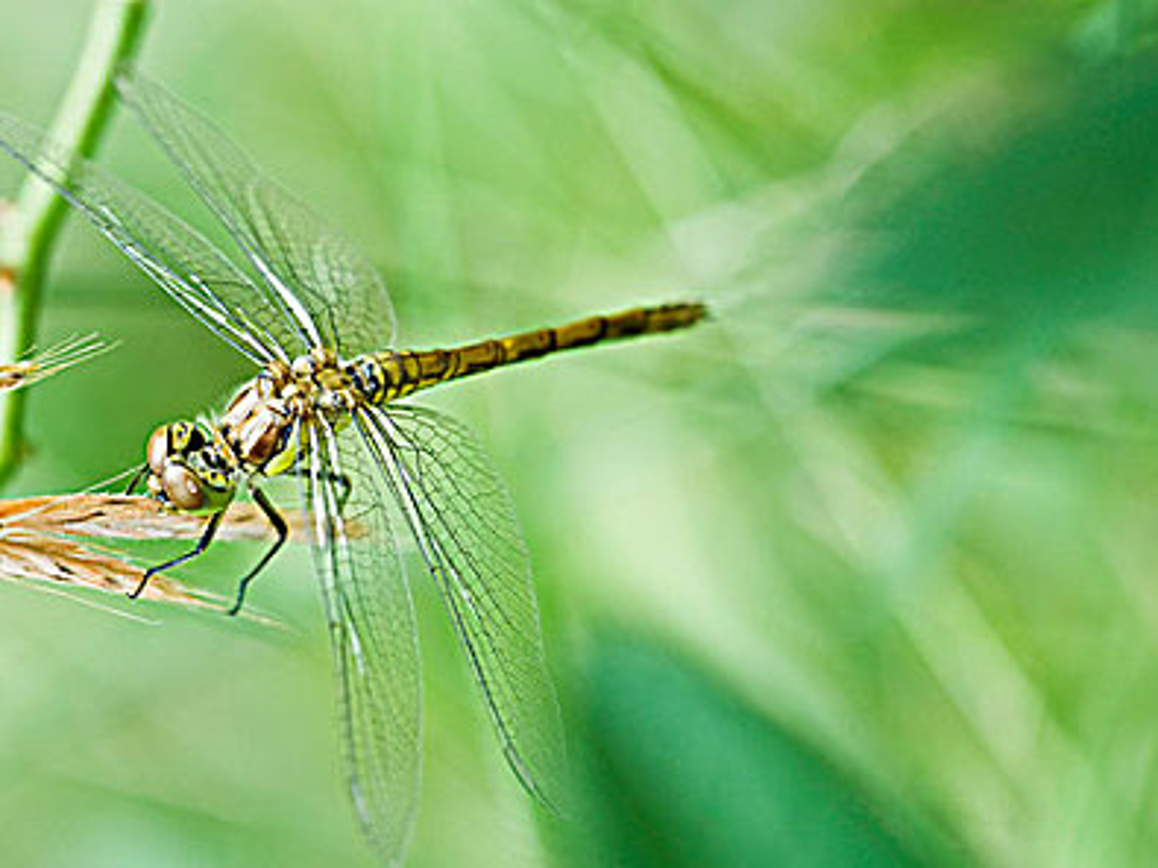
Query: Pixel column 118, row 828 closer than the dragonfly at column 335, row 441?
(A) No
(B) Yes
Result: (A)
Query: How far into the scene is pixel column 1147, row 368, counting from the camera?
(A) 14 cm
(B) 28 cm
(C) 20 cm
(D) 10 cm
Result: (A)
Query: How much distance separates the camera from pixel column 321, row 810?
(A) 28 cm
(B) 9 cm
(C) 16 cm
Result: (C)
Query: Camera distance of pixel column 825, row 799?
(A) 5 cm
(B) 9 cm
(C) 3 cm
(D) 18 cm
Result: (B)
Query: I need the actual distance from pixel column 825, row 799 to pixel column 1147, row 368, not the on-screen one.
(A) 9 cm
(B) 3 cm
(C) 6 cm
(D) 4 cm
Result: (C)
